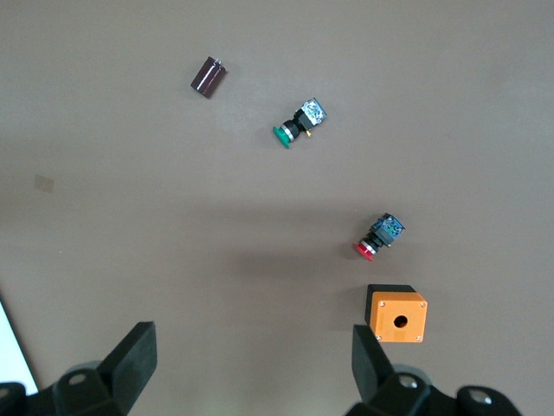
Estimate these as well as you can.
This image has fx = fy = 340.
The side offset from the fingertips to the orange box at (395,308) works out to 19.4 centimetres to the right.
Moving straight along its axis, the tool tip reaches the level of the orange box after 33.8 centimetres.
